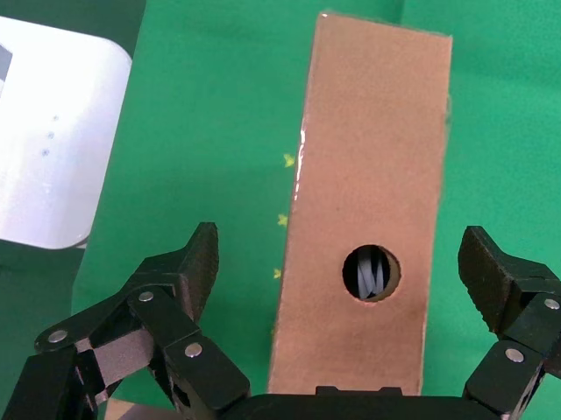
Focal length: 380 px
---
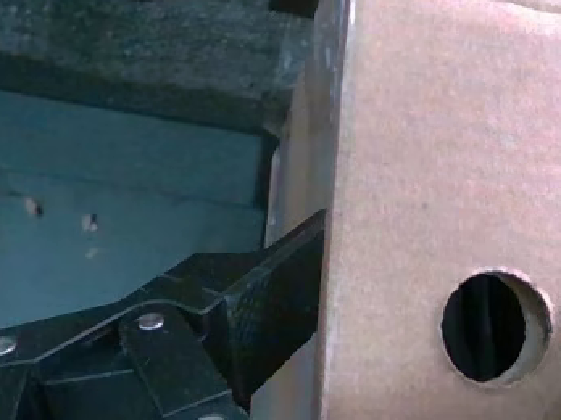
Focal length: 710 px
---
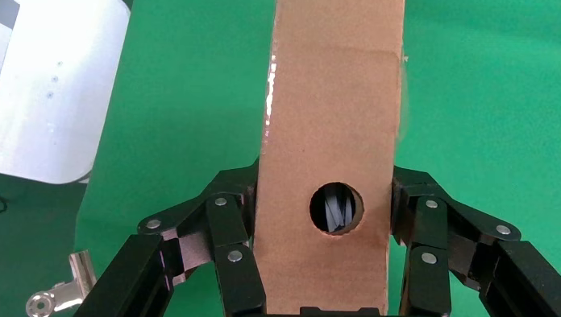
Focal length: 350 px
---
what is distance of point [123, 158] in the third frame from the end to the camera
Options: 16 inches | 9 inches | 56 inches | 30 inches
16 inches
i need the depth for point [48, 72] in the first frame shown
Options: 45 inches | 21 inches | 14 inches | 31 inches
31 inches
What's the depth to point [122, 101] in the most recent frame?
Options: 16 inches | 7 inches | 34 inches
16 inches
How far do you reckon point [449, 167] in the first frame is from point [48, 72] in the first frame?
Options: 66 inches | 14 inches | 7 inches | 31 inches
31 inches
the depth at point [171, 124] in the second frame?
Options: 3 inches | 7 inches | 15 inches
15 inches
